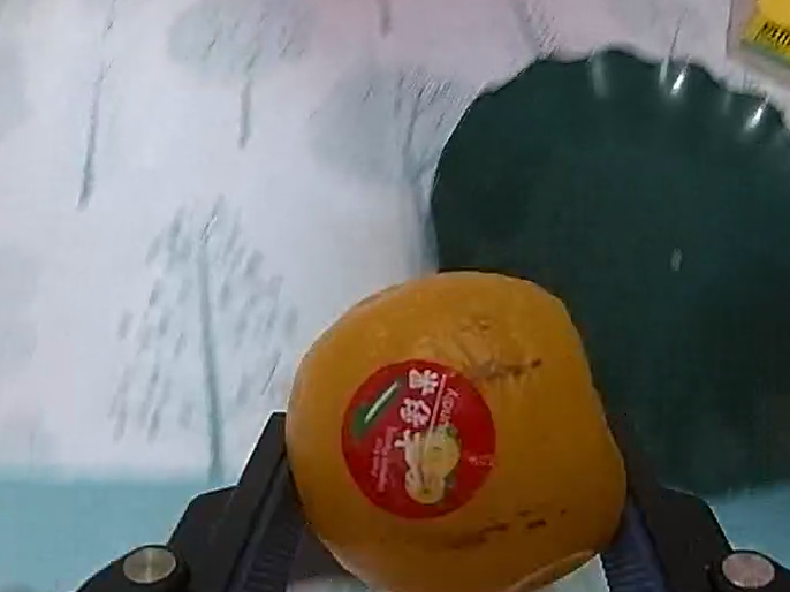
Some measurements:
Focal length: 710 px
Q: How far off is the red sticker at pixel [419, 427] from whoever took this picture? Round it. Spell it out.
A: Nine centimetres.
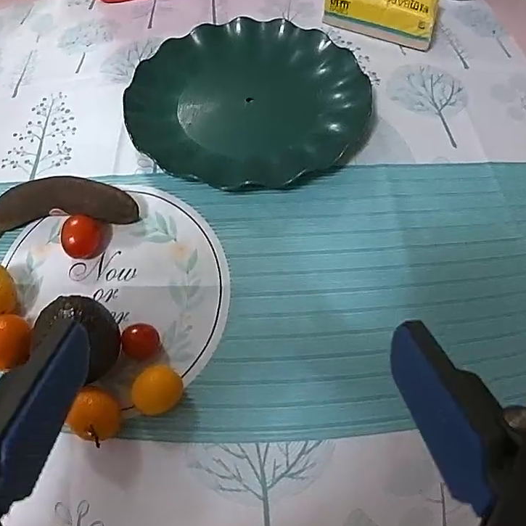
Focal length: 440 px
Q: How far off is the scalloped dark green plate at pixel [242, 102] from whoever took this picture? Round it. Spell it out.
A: Forty-three centimetres.
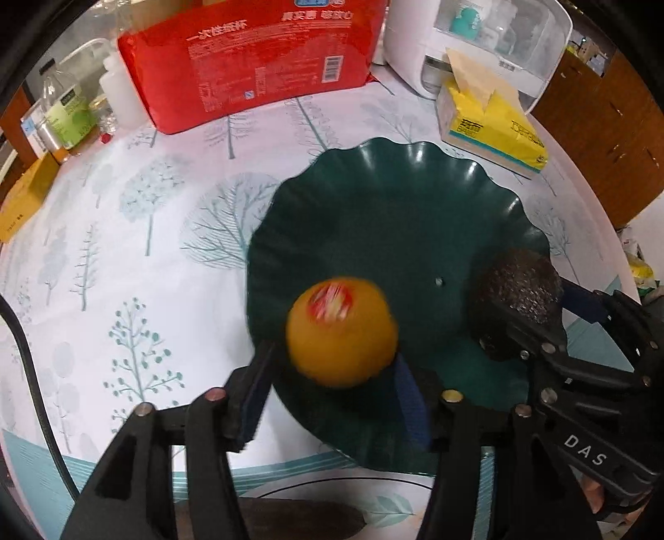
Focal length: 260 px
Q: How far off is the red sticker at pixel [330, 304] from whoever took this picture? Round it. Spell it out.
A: Ten centimetres.
